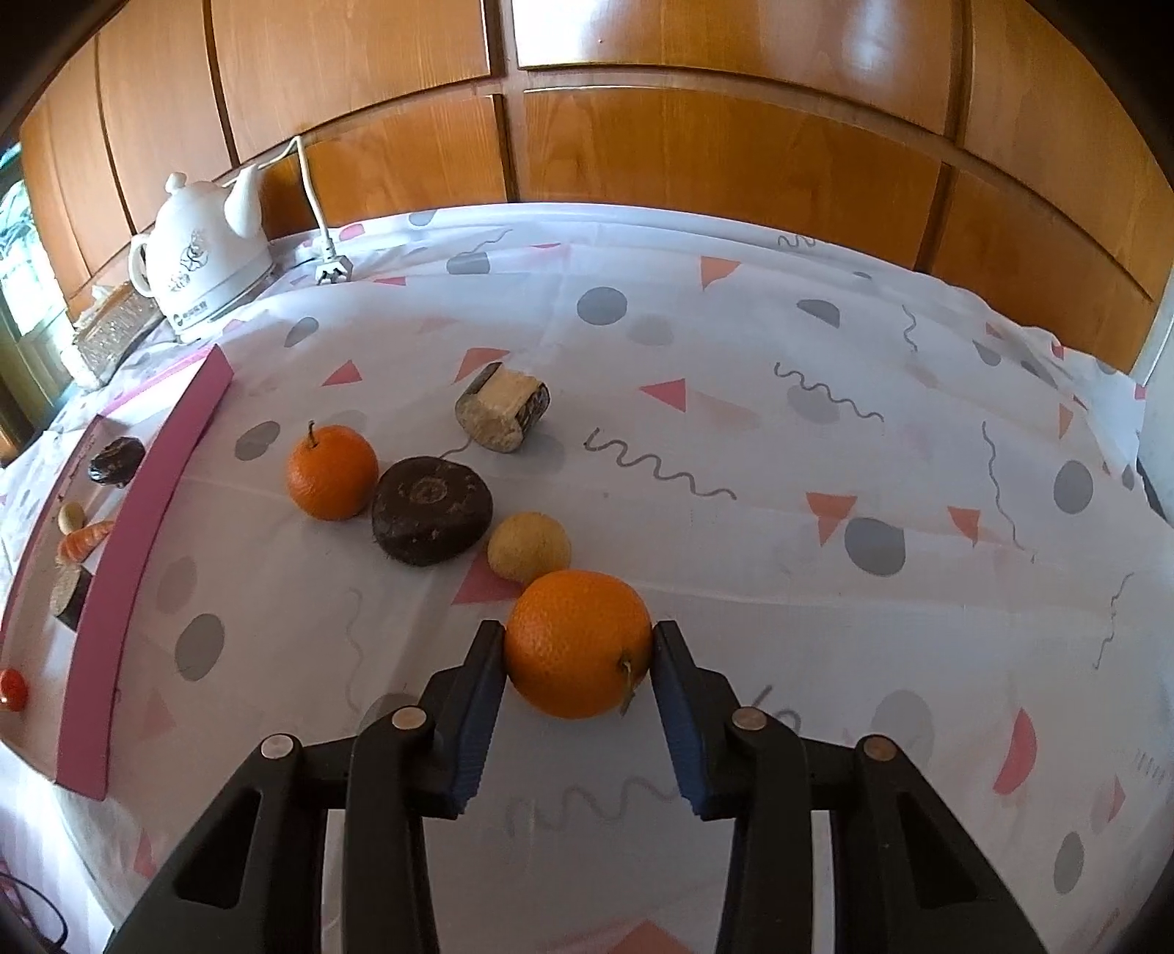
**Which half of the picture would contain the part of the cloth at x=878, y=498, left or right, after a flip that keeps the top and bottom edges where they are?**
left

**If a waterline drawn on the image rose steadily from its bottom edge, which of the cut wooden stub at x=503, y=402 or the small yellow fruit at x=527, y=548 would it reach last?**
the cut wooden stub

